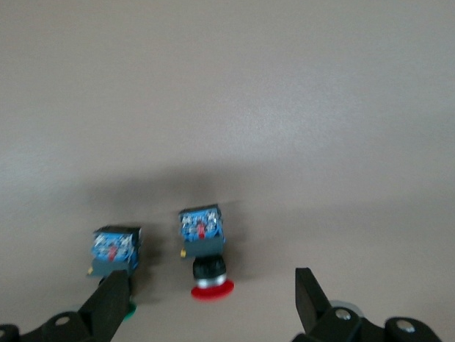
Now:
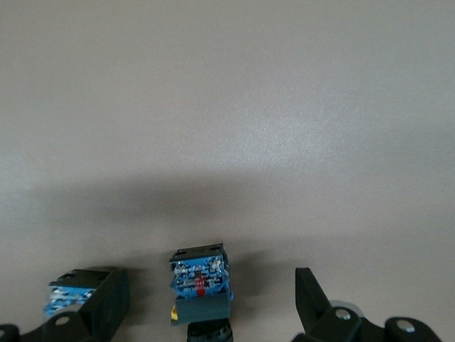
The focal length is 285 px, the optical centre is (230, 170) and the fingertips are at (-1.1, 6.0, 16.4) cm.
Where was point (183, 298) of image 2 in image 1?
[189, 241]
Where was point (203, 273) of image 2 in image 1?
[203, 222]
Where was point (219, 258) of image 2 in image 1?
[214, 211]
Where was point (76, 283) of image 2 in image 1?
[112, 231]
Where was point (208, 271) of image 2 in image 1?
[207, 221]
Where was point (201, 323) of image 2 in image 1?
[202, 257]
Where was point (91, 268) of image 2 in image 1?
[120, 224]
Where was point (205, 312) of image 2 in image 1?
[205, 249]
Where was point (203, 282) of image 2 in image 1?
[203, 229]
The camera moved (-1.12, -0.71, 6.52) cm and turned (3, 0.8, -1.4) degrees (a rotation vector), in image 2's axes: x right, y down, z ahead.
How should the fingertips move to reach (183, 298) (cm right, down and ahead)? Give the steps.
Match in image 1: (189, 241)
Lens distortion: small
Corrected for the turn = (189, 241) rotated by (-3, -0.8, 1.4) degrees = (182, 256)
Disparity in y = 256 - 298 = -42 px
Pixels from centre = 256 - 170 = 86 px
Depth = (focal length × move down - pixels from centre × move ahead) / disparity = (285 × (-0.71) - 86 × 6.52) / (-42) = (-202.35 - 560.72) / (-42) = -763.07 / (-42) = 18.2 cm
Right of the camera ≈ -3.1 cm
Down from the camera ≈ 8.3 cm
Offset = (right, down, depth) - fingertips = (-3.1, 8.3, 18.2) - (-1.1, 6.0, 16.4) = (-2.0, 2.3, 1.8) cm
Between the fingers? no
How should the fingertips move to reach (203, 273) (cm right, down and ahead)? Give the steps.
Match in image 1: (203, 222)
Lens distortion: small
Corrected for the turn = (203, 222) rotated by (-3, -0.8, 1.4) degrees = (197, 237)
Disparity in y = 237 - 273 = -36 px
Pixels from centre = 237 - 170 = 67 px
Depth = (focal length × move down - pixels from centre × move ahead) / disparity = (285 × (-0.71) - 67 × 6.52) / (-36) = (-202.35 - 436.84) / (-36) = -639.19 / (-36) = 17.8 cm
Right of the camera = (x - centre x) × depth / focal length = (203 - 230) × 17.8 / 285 = -1.7 cm
Down from the camera = (y - centre y) × depth / focal length = (273 - 170) × 17.8 / 285 = 6.4 cm
Offset = (right, down, depth) - fingertips = (-1.7, 6.4, 17.8) - (-1.1, 6.0, 16.4) = (-0.6, 0.4, 1.4) cm
Between the fingers? maybe
